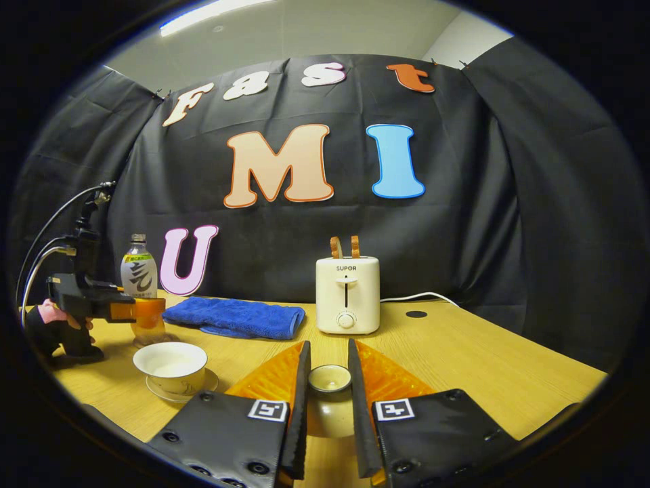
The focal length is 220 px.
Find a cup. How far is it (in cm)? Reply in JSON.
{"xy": [329, 380], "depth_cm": 10.8}
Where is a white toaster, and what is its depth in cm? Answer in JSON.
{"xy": [347, 275], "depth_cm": 41.2}
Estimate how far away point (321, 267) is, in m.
0.436
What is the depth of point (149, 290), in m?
0.263
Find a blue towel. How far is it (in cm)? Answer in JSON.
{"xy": [224, 317], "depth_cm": 42.4}
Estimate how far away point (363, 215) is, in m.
0.691
